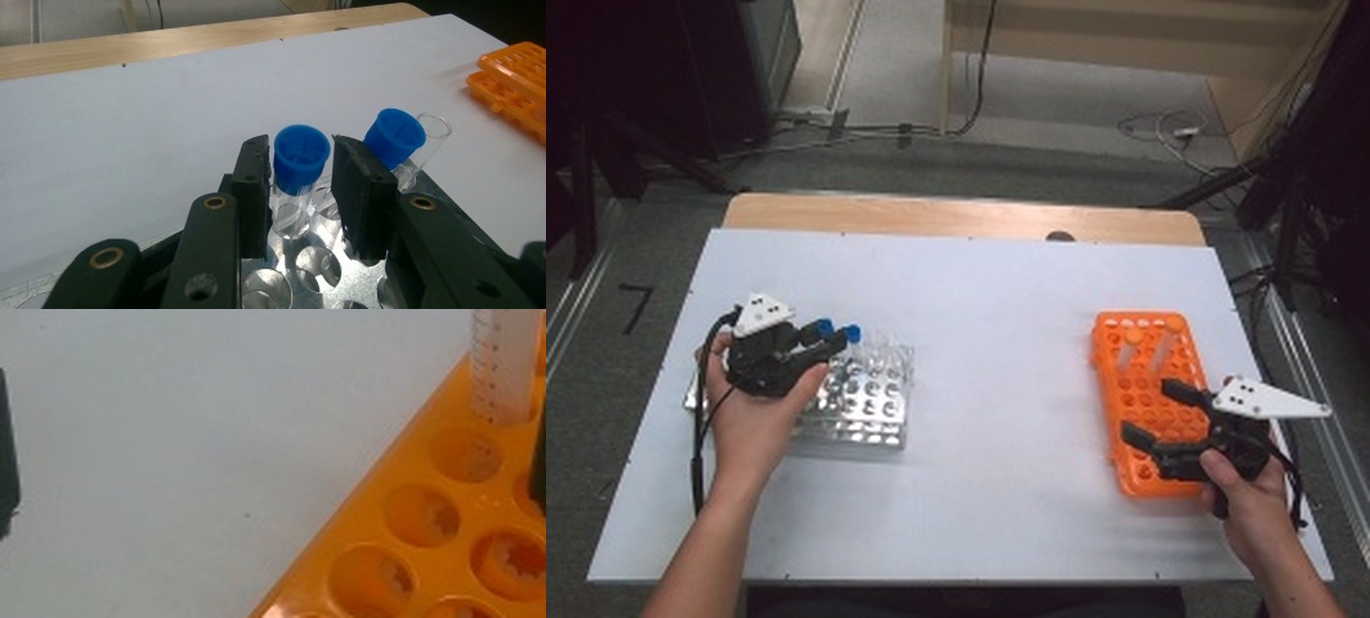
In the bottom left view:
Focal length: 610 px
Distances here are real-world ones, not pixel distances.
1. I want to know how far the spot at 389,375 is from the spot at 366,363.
0.4 inches
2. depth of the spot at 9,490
3.4 inches
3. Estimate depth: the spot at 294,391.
9.9 inches
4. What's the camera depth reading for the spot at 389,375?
9.9 inches
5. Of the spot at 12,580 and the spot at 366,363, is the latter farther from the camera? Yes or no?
Yes
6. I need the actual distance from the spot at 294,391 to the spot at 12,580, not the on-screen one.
5.0 inches
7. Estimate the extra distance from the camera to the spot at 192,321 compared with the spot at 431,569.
5.6 inches
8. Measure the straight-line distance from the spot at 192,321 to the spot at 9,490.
8.3 inches
